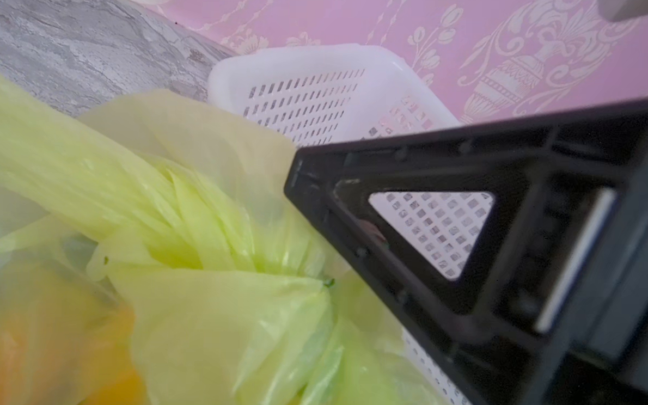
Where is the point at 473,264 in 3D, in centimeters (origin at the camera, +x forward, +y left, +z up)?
(10.2, -3.7, -1.5)

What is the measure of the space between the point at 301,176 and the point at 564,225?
0.063 metres

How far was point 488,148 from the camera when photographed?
0.095m

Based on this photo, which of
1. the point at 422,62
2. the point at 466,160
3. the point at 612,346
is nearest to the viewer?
the point at 612,346

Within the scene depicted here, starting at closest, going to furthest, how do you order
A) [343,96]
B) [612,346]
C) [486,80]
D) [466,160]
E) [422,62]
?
[612,346]
[466,160]
[343,96]
[422,62]
[486,80]

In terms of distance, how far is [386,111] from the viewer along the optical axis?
0.412m

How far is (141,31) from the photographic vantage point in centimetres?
35.4

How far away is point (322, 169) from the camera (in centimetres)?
11.2

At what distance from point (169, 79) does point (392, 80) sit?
22.2cm

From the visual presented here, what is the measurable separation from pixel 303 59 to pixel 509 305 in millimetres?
234

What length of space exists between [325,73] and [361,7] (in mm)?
181

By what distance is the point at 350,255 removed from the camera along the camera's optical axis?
0.106 meters

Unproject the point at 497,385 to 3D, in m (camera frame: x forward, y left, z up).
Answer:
(0.081, -0.035, -0.035)

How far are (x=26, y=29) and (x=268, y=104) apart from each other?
0.694 ft

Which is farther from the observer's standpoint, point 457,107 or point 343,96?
point 457,107

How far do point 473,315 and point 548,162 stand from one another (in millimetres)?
34

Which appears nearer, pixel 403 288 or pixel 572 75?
pixel 403 288

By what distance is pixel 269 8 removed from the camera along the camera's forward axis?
436 millimetres

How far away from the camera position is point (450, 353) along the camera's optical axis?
0.088m

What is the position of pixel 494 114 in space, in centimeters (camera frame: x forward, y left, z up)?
(61.9, -24.3, 11.9)

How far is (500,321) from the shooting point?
86mm

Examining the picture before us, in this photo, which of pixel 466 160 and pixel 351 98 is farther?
pixel 351 98

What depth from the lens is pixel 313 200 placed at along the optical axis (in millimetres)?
112
